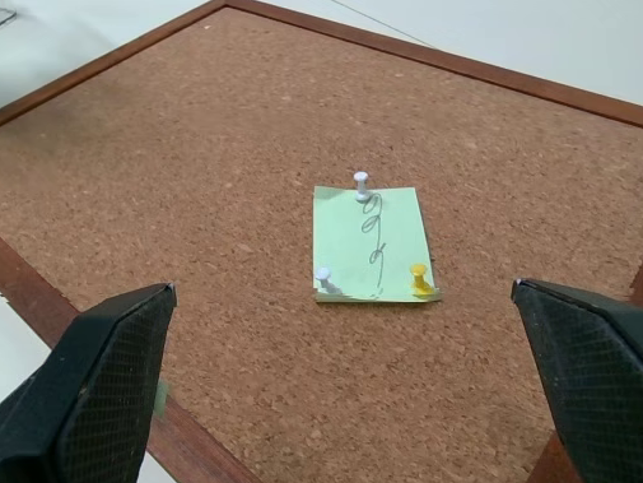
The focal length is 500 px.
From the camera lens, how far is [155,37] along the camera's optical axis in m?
0.385

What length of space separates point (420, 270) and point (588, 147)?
0.125m

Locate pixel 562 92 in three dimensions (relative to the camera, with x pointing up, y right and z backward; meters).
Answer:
(0.086, 0.139, -0.297)

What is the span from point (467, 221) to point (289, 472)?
13.4 cm

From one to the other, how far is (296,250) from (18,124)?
0.728ft

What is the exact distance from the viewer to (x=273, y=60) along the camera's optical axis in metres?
0.347

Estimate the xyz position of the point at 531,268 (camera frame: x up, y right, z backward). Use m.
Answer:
(-0.011, 0.087, -0.211)

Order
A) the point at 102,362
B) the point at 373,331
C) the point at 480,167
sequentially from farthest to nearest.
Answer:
the point at 480,167 → the point at 373,331 → the point at 102,362

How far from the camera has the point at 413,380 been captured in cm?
18.0

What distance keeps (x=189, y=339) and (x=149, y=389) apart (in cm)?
11.1

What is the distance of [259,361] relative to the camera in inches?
7.39

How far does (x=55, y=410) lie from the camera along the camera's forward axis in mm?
59

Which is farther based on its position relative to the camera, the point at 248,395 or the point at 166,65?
the point at 166,65

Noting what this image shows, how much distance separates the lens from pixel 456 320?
0.643 ft

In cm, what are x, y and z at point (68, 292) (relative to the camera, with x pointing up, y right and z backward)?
(-2.3, -11.3, -21.7)

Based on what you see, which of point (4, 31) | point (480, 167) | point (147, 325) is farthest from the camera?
point (4, 31)

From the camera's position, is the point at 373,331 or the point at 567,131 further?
the point at 567,131

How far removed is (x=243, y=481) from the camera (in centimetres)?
15.9

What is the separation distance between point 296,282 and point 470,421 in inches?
3.40

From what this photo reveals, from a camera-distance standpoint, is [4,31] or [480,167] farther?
[4,31]

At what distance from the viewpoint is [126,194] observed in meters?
0.259

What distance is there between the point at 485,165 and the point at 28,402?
238mm

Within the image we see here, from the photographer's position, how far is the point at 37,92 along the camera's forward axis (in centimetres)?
34.3
